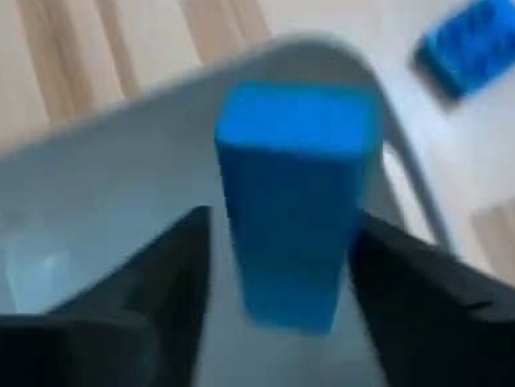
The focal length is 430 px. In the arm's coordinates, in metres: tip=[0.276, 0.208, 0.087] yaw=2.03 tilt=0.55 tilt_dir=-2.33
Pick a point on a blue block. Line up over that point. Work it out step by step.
Blue block: pixel (297, 138)
Where the gripper would land: (286, 224)
Gap right in the picture ≈ 0.008 m
Gap up in the picture ≈ 0.014 m
Picture right, in the arm's axes = (cos(yaw), sin(yaw)) = (cos(2.03), sin(2.03)) = (-0.443, 0.896)
Picture up, in the arm's axes = (-sin(yaw), cos(yaw)) = (-0.896, -0.443)
Move = gap right * picture right + gap up * picture up = 0.008 * (-0.443, 0.896) + 0.014 * (-0.896, -0.443) = (-0.016, 0.001) m
Goal = tip + move = (0.276, 0.208) + (-0.016, 0.001) = (0.260, 0.209) m
Length of the move = sqrt((-0.016)^2 + 0.001^2) = 0.016 m
Lined up before the move (within 0.02 m)? 0.016 < 0.02, so yes
